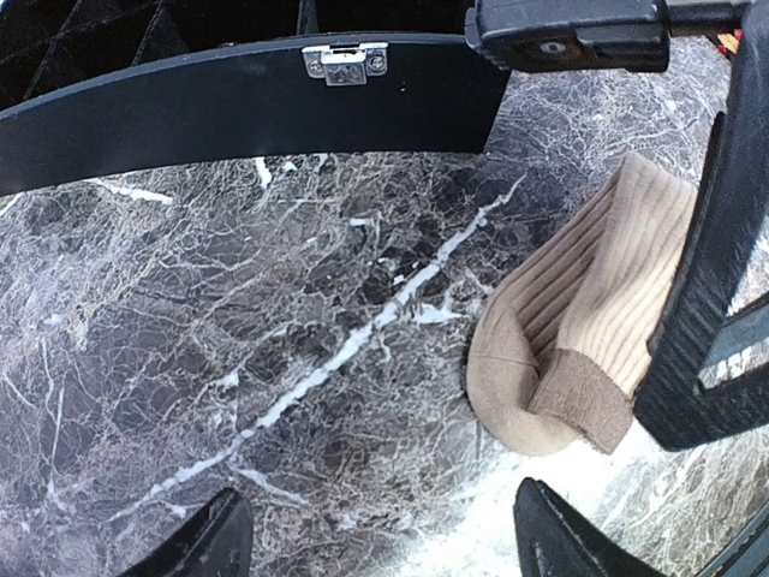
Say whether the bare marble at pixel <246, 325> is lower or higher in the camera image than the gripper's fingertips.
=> The bare marble at pixel <246, 325> is higher in the camera image.
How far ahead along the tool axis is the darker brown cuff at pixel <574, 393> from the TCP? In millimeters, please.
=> Along the gripper's pointing direction, the darker brown cuff at pixel <574, 393> lies ahead of the fingertips by 61 mm.
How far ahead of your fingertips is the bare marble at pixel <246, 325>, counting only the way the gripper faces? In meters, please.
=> In the gripper's forward direction, the gap from the tips to the bare marble at pixel <246, 325> measures 0.100 m.
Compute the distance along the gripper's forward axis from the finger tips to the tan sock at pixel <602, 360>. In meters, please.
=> Ignoring sideways offset, the tan sock at pixel <602, 360> is ahead of the fingertips along the gripper's pointing direction by 0.066 m.
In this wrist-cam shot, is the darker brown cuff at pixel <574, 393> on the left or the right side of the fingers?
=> The lateral correction needed for the darker brown cuff at pixel <574, 393> is to the right.
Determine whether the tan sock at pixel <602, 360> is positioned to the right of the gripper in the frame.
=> yes
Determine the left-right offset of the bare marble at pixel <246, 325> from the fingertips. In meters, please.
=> The sideways correction needed to align the end effector with the bare marble at pixel <246, 325> is 0.061 m to the left.
